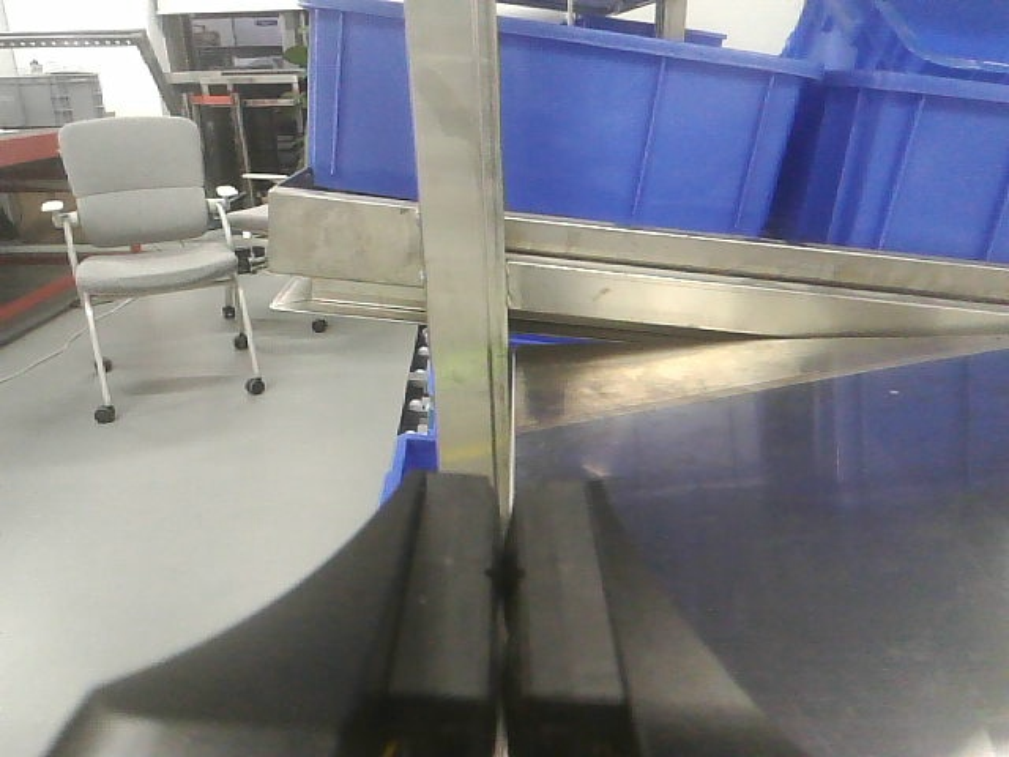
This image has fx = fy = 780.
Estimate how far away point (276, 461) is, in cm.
219.4
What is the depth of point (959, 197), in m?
0.670
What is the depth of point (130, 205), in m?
2.614
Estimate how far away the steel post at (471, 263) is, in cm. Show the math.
Physical size: about 5.9 cm
Edge pixels: (424, 266), (505, 261)
Size in pixels = sqrt((505 - 424)^2 + (266 - 261)^2) = 81 px
Distance = focal length * physical size / size in pixels = 780 * 5.9 / 81 = 56.8 cm
